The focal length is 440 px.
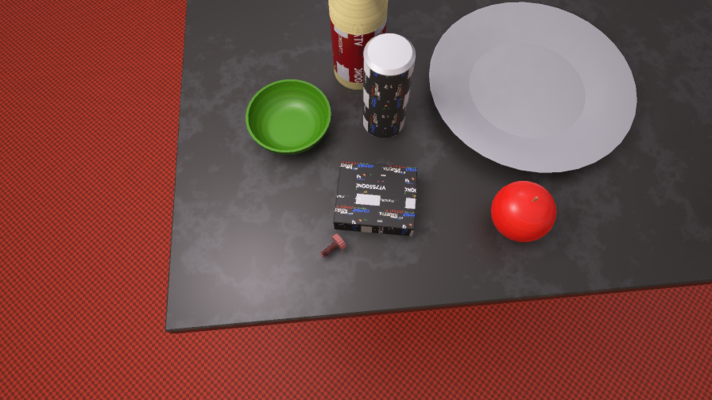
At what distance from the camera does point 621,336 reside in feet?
4.061

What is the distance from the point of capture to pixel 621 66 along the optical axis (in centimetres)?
57.6

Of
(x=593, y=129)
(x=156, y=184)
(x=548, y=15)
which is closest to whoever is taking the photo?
(x=593, y=129)

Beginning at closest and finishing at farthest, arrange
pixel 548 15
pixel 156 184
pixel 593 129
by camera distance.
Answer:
1. pixel 593 129
2. pixel 548 15
3. pixel 156 184

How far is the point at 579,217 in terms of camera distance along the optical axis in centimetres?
52.1

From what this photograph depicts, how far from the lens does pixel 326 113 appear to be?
1.809 ft

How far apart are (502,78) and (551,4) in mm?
159

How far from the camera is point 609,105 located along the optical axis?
56.2 centimetres

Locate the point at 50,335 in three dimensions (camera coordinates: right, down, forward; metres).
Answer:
(-0.860, 0.381, 1.250)

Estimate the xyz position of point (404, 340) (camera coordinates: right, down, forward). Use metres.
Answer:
(0.134, 0.393, 1.237)

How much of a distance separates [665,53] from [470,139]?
0.319 metres

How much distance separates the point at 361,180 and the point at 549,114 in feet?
0.860

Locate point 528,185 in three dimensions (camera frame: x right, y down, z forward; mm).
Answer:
(185, -16, 474)

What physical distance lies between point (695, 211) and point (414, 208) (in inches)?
13.20

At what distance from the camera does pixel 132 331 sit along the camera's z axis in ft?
4.109

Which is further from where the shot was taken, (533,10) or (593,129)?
(533,10)

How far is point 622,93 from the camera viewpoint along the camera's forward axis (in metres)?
0.564

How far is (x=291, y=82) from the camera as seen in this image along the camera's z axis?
558 mm

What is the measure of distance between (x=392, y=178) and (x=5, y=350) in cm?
132.6

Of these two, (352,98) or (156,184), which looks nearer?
(352,98)

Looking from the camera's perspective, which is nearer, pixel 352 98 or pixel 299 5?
pixel 352 98

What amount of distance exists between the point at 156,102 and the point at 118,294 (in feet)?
2.152

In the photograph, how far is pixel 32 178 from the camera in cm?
142.9
